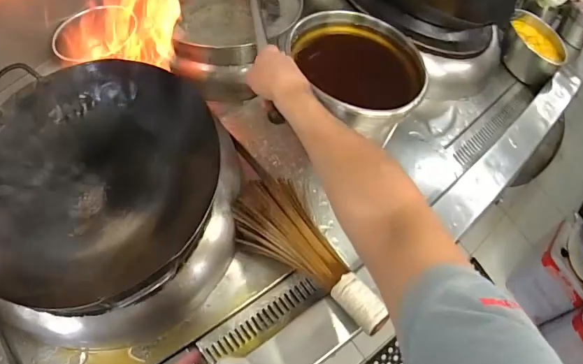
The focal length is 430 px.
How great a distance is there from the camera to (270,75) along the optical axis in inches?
20.34

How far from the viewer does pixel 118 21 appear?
2.152ft

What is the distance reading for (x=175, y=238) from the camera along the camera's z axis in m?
0.555

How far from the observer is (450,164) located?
84.6 centimetres

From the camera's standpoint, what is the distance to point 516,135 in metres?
0.858

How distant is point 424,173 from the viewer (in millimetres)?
817

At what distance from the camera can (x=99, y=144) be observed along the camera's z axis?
2.215 feet

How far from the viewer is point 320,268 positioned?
640mm

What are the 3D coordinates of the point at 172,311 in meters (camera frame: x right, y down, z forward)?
(-0.199, 0.221, 0.685)

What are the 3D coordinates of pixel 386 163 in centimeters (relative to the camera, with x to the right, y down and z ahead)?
(9.2, -1.9, 40.4)

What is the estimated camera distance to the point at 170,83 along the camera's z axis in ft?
2.143
